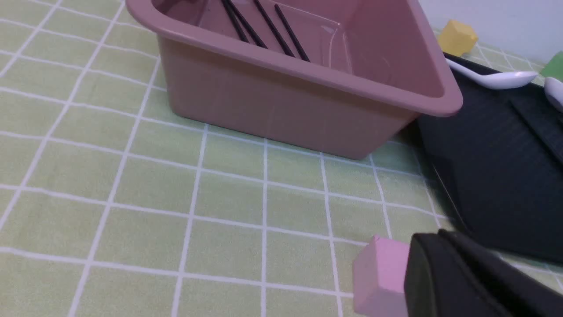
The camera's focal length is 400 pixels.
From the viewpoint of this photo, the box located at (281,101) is 27.5 centimetres away.
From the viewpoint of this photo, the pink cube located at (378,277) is 22.6 centimetres away.
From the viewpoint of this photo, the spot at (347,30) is 48.9 centimetres away.
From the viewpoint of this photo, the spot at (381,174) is 33.4 centimetres away.
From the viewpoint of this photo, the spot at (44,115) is 26.6 centimetres away.
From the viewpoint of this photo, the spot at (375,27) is 42.3 centimetres away.
